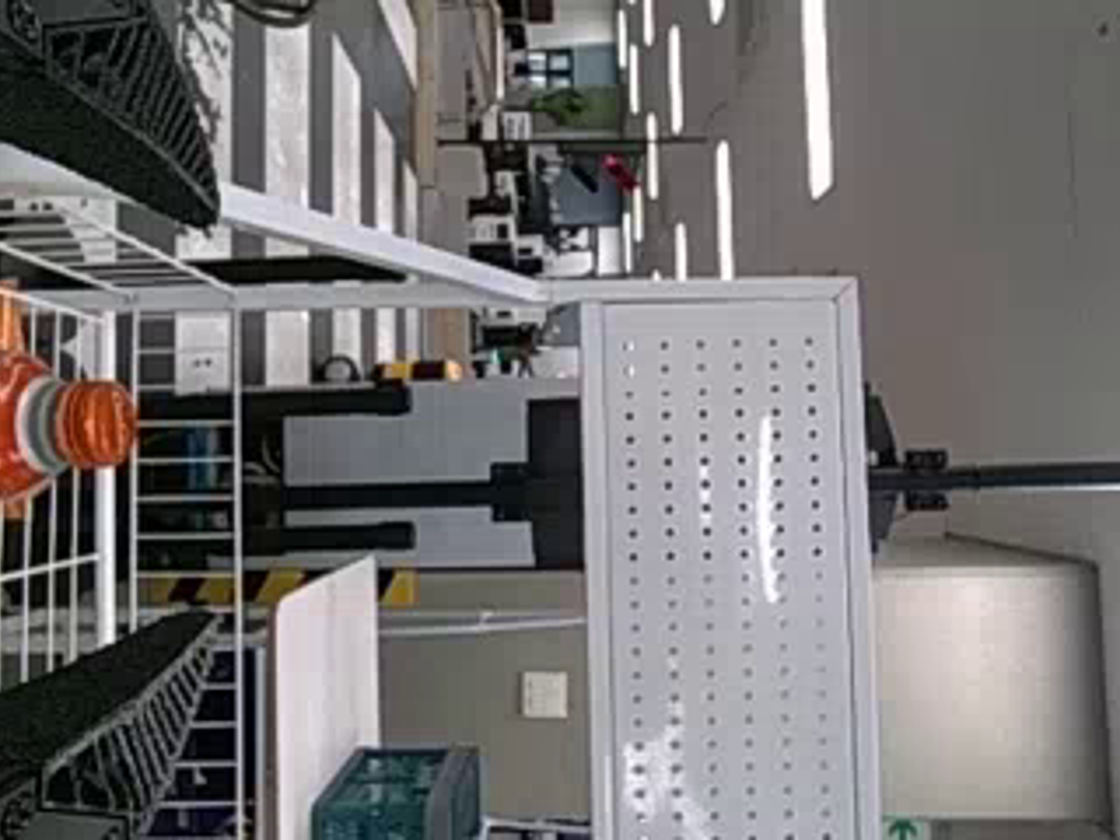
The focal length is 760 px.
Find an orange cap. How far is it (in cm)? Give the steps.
Pixel: (92, 418)
Endpoints: (96, 383), (96, 467)
Apparent span = 467 − 383 = 84 px
True span ≈ 3.5 cm
Depth = focal length × true span ÷ apparent span = 760 × 3.5 ÷ 84 = 31.7 cm
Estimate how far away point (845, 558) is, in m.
0.52
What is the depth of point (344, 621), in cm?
148.6
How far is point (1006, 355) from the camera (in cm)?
248.1
